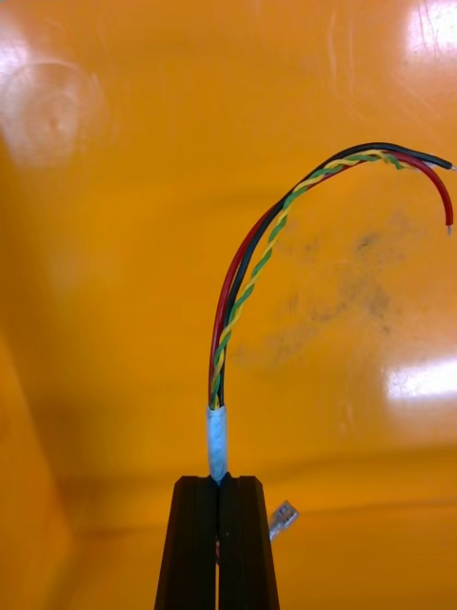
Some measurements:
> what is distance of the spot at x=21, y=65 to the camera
12.8 cm.
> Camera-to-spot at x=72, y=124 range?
13.5 cm.
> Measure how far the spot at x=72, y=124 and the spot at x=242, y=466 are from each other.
17.7 cm.
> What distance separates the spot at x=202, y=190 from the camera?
14.6 cm.
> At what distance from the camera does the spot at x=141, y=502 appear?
20.6 cm.
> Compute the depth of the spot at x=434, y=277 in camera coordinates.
16.3 cm.
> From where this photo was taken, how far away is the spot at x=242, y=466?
19.9 cm.
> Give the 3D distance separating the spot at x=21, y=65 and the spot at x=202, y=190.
7.5 cm.
